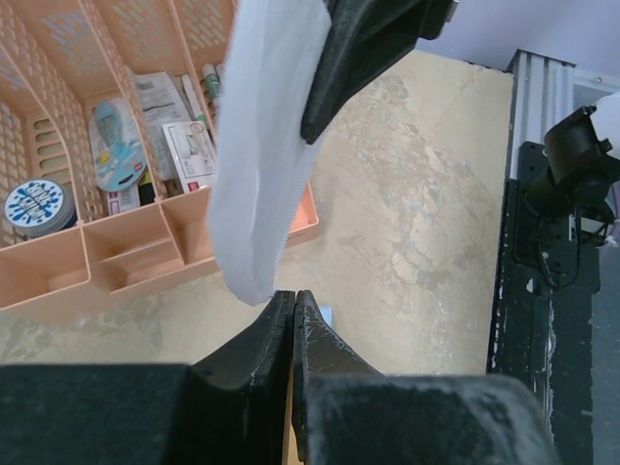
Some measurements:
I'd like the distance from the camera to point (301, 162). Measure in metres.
approx. 0.149 metres
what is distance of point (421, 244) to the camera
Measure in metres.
approx. 0.495 metres
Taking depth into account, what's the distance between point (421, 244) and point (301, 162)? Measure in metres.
approx. 0.380 metres
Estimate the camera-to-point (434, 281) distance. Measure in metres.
approx. 0.474 metres
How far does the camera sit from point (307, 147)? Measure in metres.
approx. 0.151 metres
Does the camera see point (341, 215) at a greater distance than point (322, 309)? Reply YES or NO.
YES
